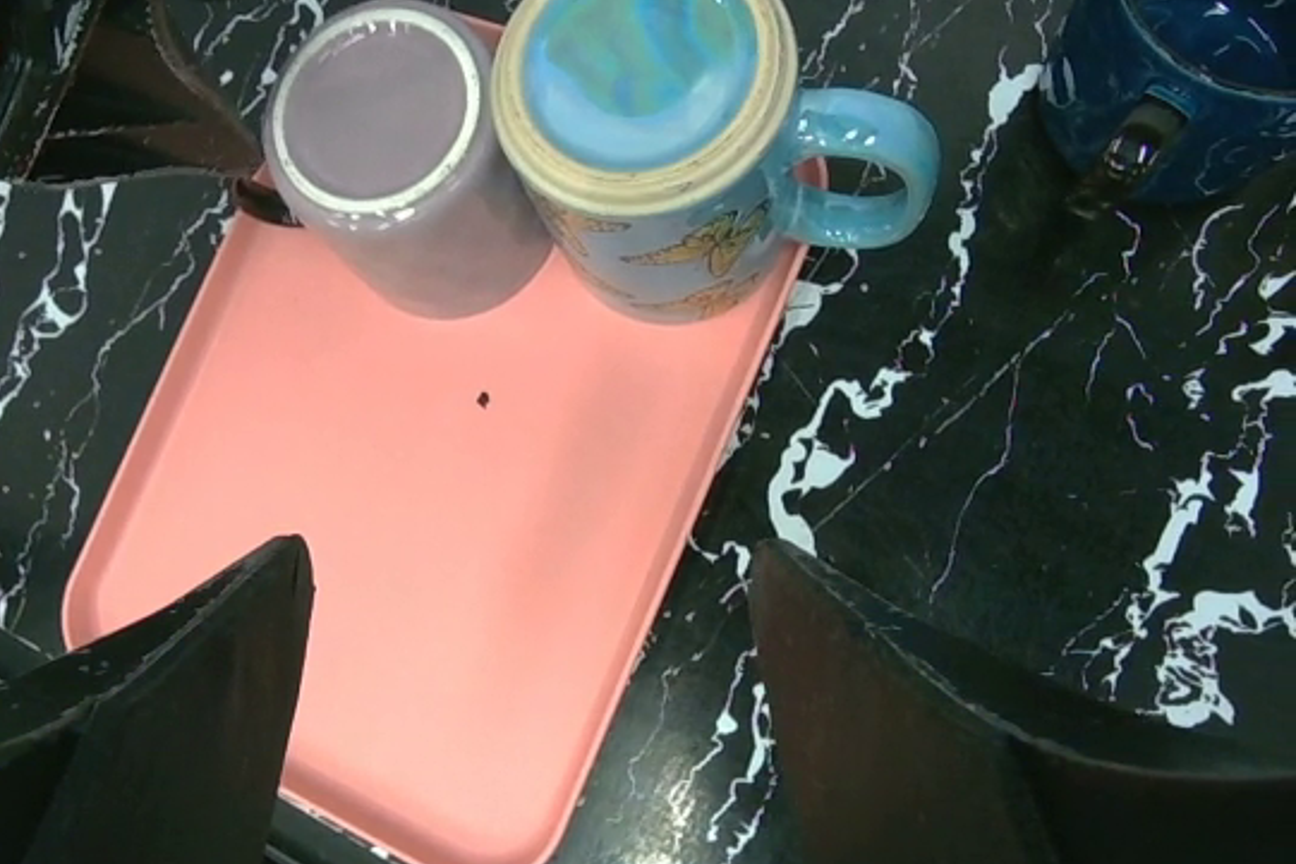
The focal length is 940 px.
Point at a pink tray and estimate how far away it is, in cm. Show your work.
Location: (499, 539)
Edges: (165, 374), (664, 583)
Apparent span = sqrt((664 - 165)**2 + (583 - 374)**2) = 541 px
True span ~ 21.9 cm
Depth = focal length * true span / apparent span = 940 * 21.9 / 541 = 38.1 cm
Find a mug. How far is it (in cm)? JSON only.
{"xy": [659, 125], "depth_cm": 24.3}
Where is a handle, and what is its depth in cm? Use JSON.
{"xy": [873, 128], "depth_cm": 25.1}
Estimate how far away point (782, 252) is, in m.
0.345
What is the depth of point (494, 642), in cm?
34.9
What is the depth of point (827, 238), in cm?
32.3
